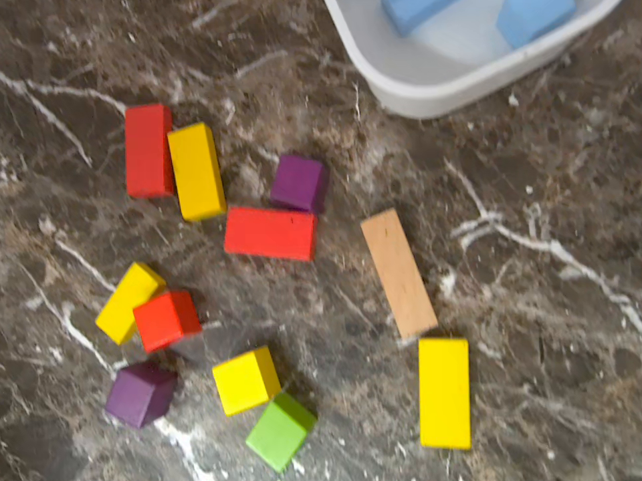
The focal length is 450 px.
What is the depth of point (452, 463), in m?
0.286
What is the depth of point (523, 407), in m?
0.282
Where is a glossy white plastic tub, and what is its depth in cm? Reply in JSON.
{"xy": [426, 72], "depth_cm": 30.6}
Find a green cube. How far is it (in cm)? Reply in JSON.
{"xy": [279, 434], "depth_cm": 27.6}
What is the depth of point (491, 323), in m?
0.289
